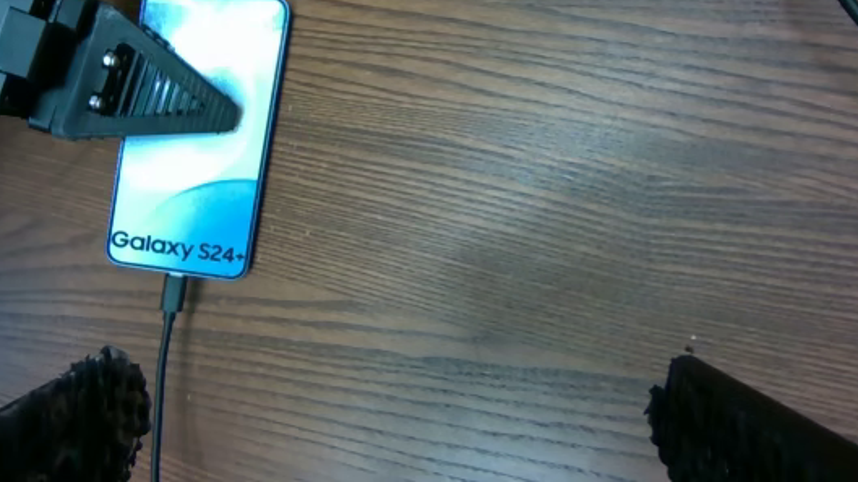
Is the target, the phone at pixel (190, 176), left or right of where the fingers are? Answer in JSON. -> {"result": "left"}
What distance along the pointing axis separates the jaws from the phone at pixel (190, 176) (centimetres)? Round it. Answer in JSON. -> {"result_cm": 19}
